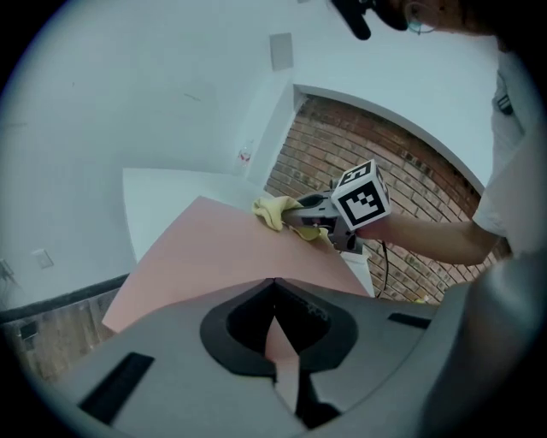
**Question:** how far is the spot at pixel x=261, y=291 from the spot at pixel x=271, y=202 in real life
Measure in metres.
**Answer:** 0.188 metres

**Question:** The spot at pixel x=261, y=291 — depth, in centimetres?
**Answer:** 8.6 centimetres

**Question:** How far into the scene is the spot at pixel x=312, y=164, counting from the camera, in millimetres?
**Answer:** 742 millimetres

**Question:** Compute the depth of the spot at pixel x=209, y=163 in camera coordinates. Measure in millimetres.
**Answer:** 638 millimetres

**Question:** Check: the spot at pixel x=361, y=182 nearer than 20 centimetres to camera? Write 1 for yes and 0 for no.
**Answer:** 1

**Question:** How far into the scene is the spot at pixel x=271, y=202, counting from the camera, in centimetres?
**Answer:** 25.5 centimetres

